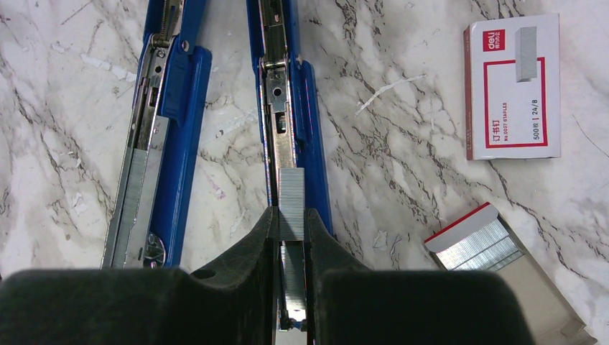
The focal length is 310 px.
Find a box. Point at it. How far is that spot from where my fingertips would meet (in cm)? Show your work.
Where the fingertips would meet: at (295, 214), depth ≈ 14.9 cm
Box: at (513, 64), depth ≈ 15.0 cm
Forward = object depth - fingertip depth = 15.0 - 14.9 = 0.1 cm
Right of the fingertips ≈ 10.6 cm
Down from the fingertips ≈ -7.2 cm
Straight-line distance = √(forward² + right² + down²) = √(0.1² + 10.6² + (-7.2)²) = 12.8 cm
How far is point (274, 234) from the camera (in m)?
0.108
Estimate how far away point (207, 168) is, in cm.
19.6
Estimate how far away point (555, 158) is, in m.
0.155
